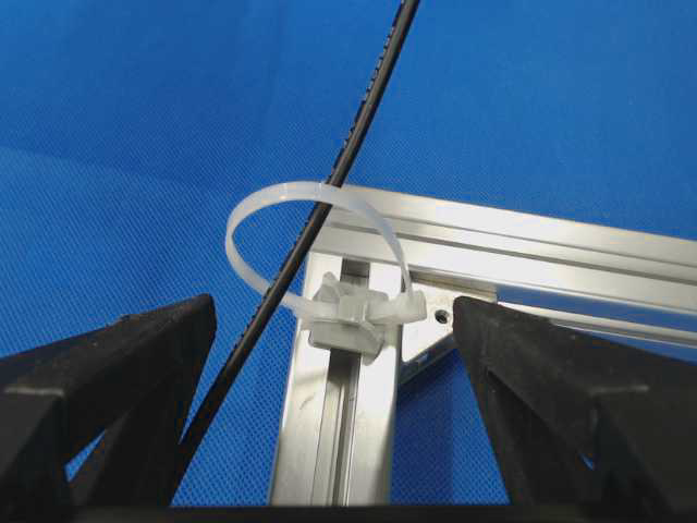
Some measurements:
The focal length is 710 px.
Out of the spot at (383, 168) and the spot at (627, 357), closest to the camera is the spot at (627, 357).
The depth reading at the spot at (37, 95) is 266 mm.
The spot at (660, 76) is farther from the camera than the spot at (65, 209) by 76 mm.
